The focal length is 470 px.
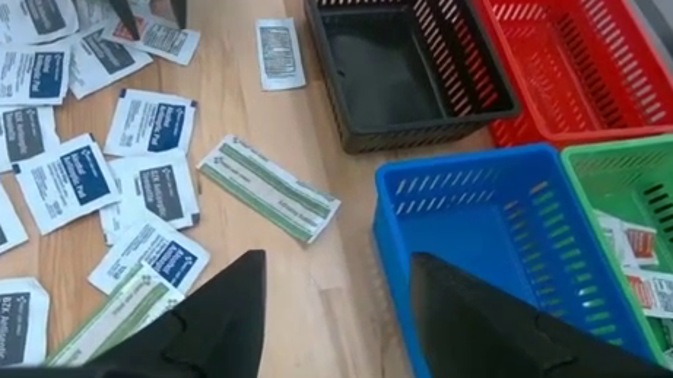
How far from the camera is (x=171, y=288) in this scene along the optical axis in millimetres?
258

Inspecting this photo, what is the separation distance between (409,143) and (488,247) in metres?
0.083

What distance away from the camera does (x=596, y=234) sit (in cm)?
26.5

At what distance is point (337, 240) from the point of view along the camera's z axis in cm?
29.5

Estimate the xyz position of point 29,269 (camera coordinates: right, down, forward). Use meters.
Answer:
(-0.169, 0.044, 0.246)

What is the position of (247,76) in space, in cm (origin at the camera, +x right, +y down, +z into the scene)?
(-6.4, -8.0, 33.3)

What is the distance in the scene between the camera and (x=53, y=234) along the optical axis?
0.842 feet

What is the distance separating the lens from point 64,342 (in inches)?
9.21

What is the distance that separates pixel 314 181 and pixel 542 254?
5.71 inches

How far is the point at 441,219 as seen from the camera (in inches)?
12.35

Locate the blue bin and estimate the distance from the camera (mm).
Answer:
(491,237), 316 mm

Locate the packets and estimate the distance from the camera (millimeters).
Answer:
[67,187], 267 millimeters

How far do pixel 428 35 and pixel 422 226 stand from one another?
15.4cm

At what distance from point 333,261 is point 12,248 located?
183 millimetres

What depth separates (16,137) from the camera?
274 millimetres

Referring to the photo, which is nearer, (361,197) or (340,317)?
(340,317)

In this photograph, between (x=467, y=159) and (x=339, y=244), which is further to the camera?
(x=339, y=244)

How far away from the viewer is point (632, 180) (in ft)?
1.124

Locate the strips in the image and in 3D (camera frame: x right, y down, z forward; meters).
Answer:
[267,187], at (-0.044, -0.001, 0.299)

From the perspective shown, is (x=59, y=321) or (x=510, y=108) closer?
(x=59, y=321)
